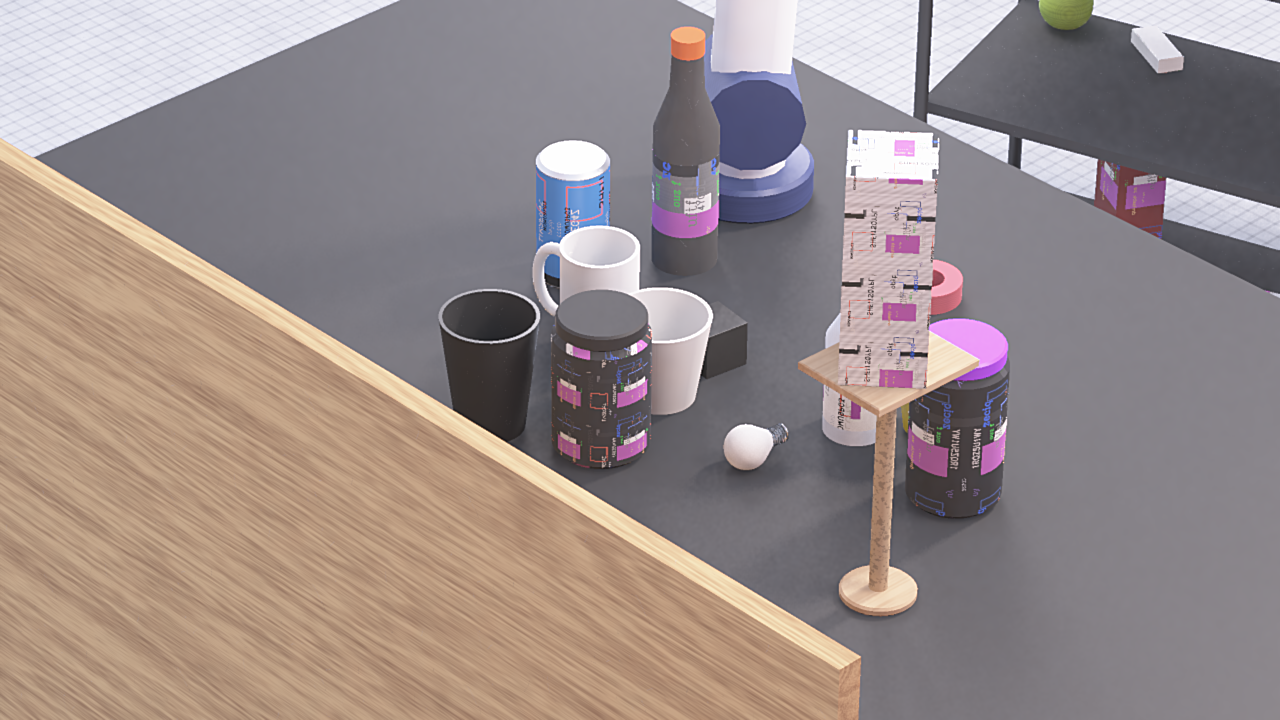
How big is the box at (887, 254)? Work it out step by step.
Real size ≈ 20.0 cm
Edges: (882, 386), (893, 132)
Size in pixels = √((893 - 882)² + (386 - 132)²) = 254 px
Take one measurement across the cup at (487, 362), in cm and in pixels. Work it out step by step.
Real size ≈ 7.4 cm
Edges: (445, 357), (532, 369)
Size in pixels = √((532 - 445)² + (369 - 357)²) = 88 px
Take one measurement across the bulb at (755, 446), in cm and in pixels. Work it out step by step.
Real size ≈ 4.5 cm
Edges: (724, 448), (776, 445)
Size in pixels = √((776 - 724)² + (448 - 445)²) = 52 px
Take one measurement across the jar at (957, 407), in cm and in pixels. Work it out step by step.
Real size ≈ 16.6 cm
Edges: (950, 518), (964, 319)
Size in pixels = √((964 - 950)² + (518 - 319)²) = 199 px
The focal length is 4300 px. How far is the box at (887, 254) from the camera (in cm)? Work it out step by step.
Depth = focal length × real size / size in pixels = 4300 × 20.0 / 254 = 338.6 cm
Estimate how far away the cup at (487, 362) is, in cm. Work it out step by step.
Depth = focal length × real size / size in pixels = 4300 × 7.4 / 88 = 361.6 cm
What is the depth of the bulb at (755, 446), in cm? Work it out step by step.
Depth = focal length × real size / size in pixels = 4300 × 4.5 / 52 = 372.1 cm
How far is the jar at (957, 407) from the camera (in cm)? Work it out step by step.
Depth = focal length × real size / size in pixels = 4300 × 16.6 / 199 = 358.7 cm
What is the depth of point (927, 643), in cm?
343.0
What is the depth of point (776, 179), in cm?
397.0
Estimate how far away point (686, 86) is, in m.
3.80
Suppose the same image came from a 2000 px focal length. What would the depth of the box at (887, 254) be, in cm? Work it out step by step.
Depth = focal length × real size / size in pixels = 2000 × 20.0 / 254 = 157.5 cm
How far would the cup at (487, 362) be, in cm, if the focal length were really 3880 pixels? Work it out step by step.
Depth = focal length × real size / size in pixels = 3880 × 7.4 / 88 = 326.3 cm
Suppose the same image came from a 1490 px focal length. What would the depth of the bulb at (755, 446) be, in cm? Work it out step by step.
Depth = focal length × real size / size in pixels = 1490 × 4.5 / 52 = 128.9 cm
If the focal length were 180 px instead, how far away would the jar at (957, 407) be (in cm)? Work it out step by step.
Depth = focal length × real size / size in pixels = 180 × 16.6 / 199 = 15.0 cm
